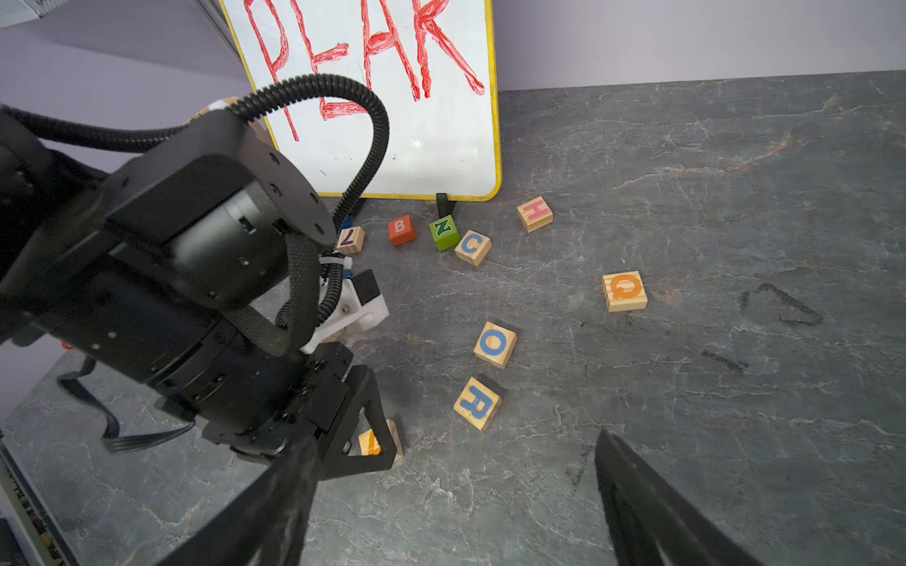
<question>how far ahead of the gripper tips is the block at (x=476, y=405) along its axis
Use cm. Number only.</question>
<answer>13.0</answer>
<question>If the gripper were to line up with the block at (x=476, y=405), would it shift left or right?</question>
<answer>right</answer>
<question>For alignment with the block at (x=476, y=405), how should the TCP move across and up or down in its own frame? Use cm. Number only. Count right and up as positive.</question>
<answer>[1.7, -12.0]</answer>
